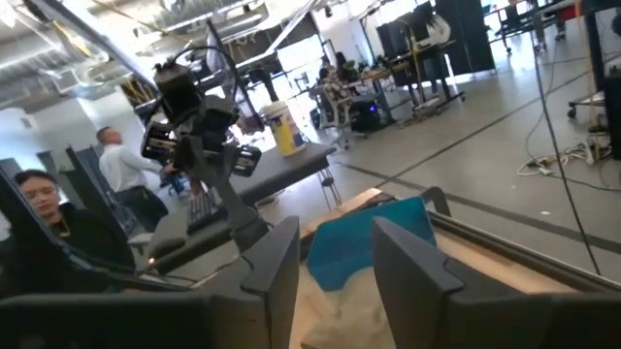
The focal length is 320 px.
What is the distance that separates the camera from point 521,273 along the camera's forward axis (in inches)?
19.13

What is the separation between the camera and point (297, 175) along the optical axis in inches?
43.21

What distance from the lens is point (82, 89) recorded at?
460.8cm

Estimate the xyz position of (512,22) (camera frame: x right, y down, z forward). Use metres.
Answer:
(3.019, -2.280, 4.590)

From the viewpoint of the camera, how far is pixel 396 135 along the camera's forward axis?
474.0 centimetres

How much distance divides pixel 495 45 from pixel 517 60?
0.412 meters

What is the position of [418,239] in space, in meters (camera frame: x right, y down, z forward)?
(0.030, 0.017, 0.086)

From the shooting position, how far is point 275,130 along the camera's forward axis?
1228mm

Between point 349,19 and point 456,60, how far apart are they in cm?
182.3

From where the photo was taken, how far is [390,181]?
324.7 centimetres

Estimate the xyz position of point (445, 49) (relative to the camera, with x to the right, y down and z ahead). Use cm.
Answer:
(209.8, -194.2, 476.7)

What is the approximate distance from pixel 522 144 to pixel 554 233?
1375 millimetres

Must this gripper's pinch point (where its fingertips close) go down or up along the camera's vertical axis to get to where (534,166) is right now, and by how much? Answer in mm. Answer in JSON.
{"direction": "up", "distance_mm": 101}

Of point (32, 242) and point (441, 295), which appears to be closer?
point (441, 295)

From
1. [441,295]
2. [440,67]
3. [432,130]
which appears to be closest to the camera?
[441,295]

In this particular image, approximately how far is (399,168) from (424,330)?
3.551 metres

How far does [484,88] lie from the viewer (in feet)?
16.787

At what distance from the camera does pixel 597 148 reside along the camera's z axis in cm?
222.2

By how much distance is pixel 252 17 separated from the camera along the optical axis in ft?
17.255

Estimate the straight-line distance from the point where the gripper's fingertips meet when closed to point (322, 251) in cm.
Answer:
65.2

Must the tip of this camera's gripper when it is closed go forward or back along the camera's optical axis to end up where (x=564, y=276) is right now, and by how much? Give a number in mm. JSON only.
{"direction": "forward", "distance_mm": 332}

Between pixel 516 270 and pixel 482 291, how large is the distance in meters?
0.540

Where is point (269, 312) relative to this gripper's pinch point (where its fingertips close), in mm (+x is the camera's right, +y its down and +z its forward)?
(-18, 7, -52)

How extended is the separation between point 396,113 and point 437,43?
1192mm

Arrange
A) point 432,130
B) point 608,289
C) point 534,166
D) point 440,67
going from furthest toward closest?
point 440,67 > point 432,130 > point 534,166 > point 608,289
